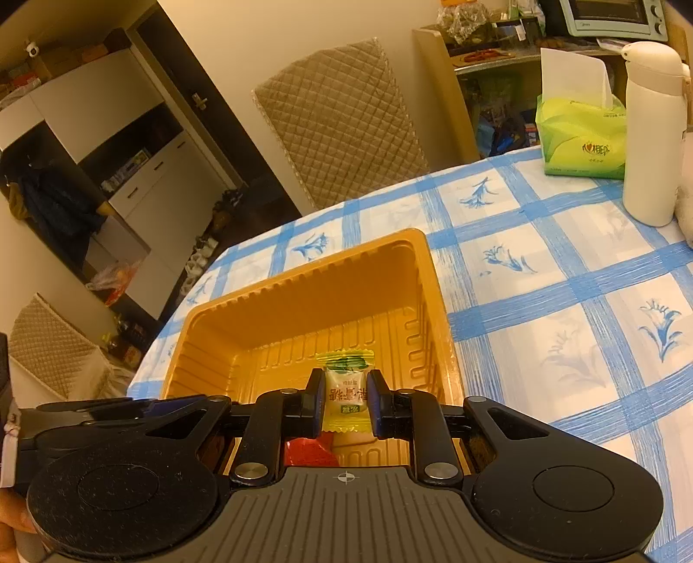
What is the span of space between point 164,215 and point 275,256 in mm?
2180

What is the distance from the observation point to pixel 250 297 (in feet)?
1.038

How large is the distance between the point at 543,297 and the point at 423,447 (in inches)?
9.27

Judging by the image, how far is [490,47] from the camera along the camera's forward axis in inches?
24.76

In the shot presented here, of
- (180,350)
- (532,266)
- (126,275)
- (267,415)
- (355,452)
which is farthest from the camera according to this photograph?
(126,275)

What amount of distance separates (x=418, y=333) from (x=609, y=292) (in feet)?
0.592

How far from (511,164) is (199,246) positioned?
2.465 m

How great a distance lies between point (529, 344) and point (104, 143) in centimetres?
266.1

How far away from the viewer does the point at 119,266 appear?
74.91 inches

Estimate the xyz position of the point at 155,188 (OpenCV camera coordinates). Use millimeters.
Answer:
(-1456, -853, 2058)

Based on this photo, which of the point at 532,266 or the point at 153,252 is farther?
the point at 153,252

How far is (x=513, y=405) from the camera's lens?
0.665 ft

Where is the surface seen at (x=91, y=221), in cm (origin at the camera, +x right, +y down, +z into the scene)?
(-169.8, -52.4, 162.2)

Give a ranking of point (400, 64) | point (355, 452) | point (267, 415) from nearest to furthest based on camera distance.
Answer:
point (267, 415), point (355, 452), point (400, 64)

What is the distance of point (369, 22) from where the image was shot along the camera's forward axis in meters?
0.789

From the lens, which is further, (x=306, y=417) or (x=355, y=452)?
(x=355, y=452)

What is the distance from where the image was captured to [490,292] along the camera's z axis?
0.271m

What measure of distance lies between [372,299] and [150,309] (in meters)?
2.112

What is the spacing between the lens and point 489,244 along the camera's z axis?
0.306 metres

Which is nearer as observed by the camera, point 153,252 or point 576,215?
point 576,215

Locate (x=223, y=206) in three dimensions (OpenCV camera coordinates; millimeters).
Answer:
(-1103, -840, 2694)

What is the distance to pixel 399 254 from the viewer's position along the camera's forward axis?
269 mm

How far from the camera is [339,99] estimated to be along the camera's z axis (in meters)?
0.860
